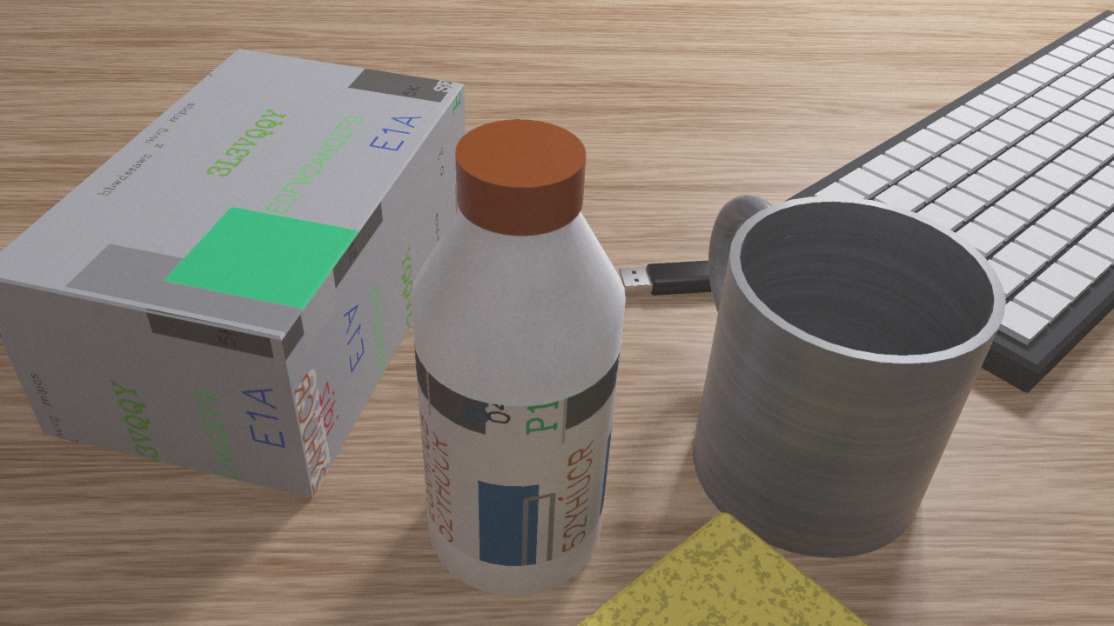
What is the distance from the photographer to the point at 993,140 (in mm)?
476

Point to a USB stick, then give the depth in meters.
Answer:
[667,278], 0.396 meters

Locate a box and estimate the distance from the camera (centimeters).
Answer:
(238, 269), 29.1 centimeters

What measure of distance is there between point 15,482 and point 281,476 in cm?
8.8

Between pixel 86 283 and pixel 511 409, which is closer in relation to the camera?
pixel 511 409

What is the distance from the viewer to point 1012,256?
15.84 inches

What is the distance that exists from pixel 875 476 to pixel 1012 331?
0.125 m

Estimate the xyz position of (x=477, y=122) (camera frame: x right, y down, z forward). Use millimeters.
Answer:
(-41, -99, 504)

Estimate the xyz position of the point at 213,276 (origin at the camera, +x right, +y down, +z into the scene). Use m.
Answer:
(-0.102, -0.011, 0.288)

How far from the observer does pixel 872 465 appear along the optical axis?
0.905 feet

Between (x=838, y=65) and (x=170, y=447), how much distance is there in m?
0.431

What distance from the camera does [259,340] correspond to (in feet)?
0.890

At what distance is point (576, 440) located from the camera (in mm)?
253

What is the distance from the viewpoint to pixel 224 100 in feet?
1.210

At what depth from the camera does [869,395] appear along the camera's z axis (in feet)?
0.845

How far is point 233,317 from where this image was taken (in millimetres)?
274

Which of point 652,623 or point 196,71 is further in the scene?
point 196,71

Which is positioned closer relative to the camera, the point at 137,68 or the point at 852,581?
the point at 852,581

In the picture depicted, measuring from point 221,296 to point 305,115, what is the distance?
10.7cm
